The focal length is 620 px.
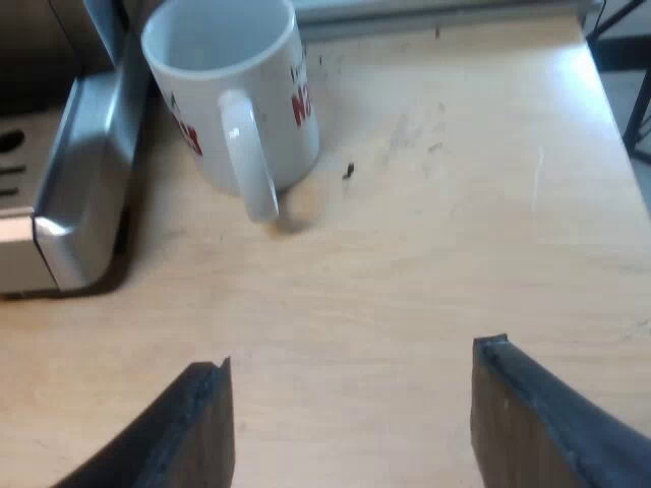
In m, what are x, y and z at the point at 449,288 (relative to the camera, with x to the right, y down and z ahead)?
(0.060, 0.017, 0.328)

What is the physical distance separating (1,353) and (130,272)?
78 mm

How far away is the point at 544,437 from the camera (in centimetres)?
8.8

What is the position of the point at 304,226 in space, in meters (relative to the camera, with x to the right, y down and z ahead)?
(-0.018, -0.017, 0.364)

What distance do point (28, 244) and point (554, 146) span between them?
0.298 meters

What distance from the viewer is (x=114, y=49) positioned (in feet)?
1.257

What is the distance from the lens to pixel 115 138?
1.188 ft

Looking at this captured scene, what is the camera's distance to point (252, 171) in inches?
12.28

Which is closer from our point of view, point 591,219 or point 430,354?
point 430,354

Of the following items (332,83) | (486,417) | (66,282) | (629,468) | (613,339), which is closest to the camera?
(629,468)

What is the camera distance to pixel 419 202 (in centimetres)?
36.4

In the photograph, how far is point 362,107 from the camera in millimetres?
417

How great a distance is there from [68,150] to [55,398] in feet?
0.435

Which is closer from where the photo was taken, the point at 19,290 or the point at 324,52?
the point at 19,290

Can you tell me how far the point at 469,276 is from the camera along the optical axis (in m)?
0.330

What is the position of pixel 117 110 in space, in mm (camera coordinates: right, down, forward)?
(-128, -86, 369)

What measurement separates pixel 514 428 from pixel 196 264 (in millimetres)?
278

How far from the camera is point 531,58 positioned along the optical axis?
425mm

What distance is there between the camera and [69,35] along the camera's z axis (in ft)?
1.195

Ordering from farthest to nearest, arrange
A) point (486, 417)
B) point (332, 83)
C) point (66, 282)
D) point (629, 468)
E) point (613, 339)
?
1. point (332, 83)
2. point (66, 282)
3. point (613, 339)
4. point (486, 417)
5. point (629, 468)

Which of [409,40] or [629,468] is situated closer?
[629,468]

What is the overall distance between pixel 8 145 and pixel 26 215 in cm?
6.3

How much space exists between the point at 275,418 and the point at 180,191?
6.52 inches
